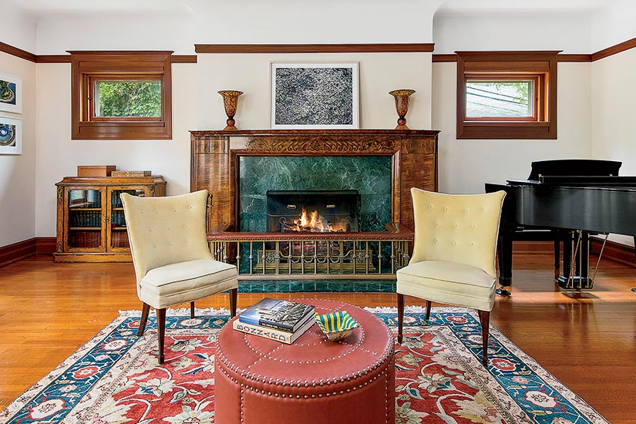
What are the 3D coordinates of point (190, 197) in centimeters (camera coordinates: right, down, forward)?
(-95, -11, 308)

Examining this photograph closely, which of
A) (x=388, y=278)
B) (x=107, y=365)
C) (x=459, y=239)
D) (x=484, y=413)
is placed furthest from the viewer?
(x=388, y=278)

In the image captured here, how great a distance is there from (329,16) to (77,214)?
12.7 ft

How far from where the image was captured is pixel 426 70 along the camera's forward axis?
4975mm

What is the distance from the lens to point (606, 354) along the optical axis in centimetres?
260

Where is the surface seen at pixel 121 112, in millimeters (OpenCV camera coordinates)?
(-2589, -1304, 5413)

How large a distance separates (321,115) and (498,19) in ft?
8.46

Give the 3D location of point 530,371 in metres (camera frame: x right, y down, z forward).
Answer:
(1.18, 0.89, 2.36)

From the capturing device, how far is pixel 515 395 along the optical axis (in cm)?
212

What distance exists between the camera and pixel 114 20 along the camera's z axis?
5.21 metres

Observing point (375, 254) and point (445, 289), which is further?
point (375, 254)

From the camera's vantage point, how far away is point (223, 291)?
277cm

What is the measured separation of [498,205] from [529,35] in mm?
3639

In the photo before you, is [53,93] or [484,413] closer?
[484,413]

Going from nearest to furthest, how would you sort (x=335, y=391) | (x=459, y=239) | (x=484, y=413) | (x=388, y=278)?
(x=335, y=391) < (x=484, y=413) < (x=459, y=239) < (x=388, y=278)

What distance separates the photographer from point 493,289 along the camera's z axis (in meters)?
2.51

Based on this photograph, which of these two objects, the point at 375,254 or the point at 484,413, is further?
the point at 375,254

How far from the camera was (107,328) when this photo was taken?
116 inches

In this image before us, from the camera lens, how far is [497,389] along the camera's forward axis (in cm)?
217

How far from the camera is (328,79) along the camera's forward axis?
4962mm

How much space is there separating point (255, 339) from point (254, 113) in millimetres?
3682

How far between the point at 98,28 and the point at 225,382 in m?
5.33

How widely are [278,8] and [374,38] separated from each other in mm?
1175
